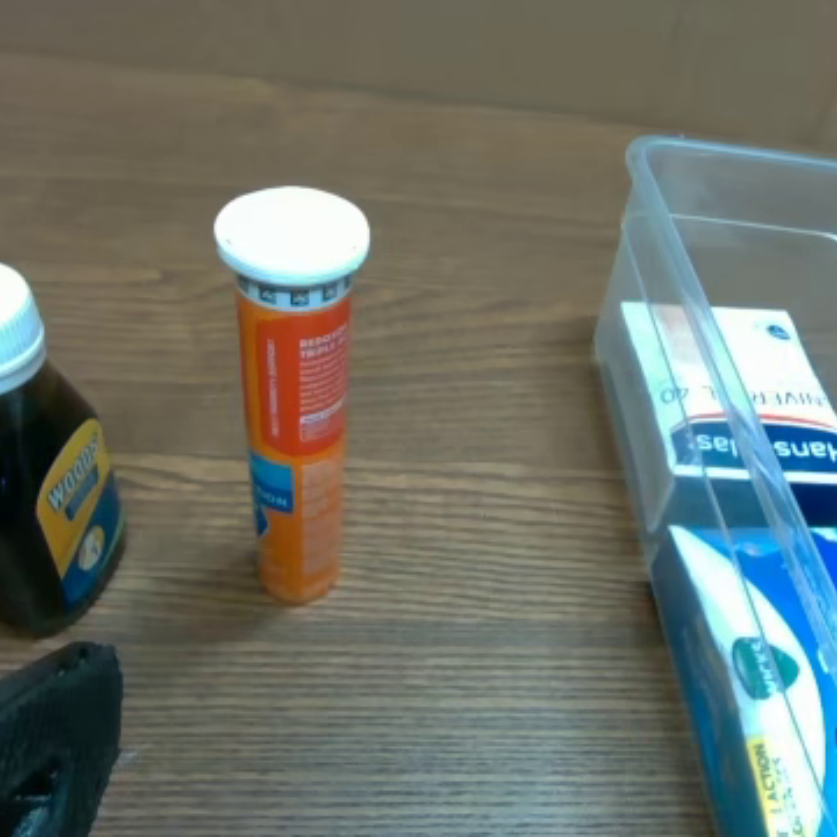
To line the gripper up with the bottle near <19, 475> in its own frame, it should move 11.7 centimeters left and 2.4 centimeters down.
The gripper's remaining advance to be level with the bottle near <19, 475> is 9.4 centimeters.
